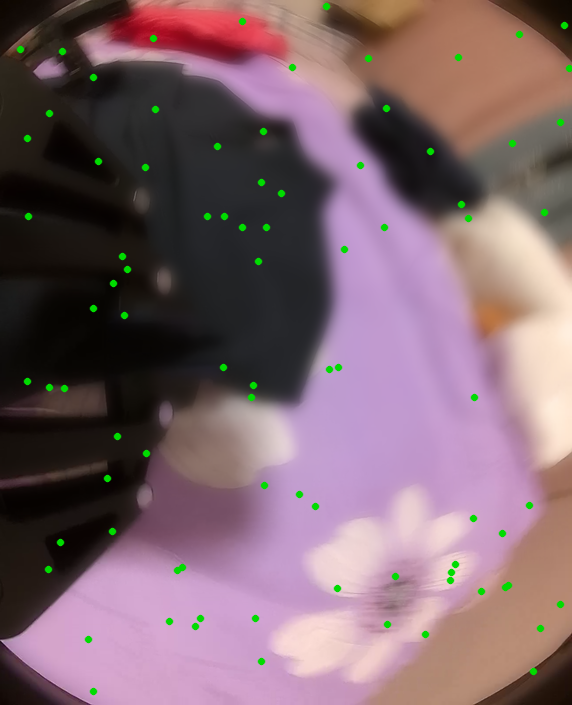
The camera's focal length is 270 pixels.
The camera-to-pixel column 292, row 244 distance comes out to 0.213 metres.
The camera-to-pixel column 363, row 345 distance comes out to 0.248 metres.
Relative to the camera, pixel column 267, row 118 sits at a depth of 0.287 metres.
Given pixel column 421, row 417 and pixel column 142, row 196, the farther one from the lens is pixel column 421, row 417.
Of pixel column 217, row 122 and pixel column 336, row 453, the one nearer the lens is pixel column 336, row 453.
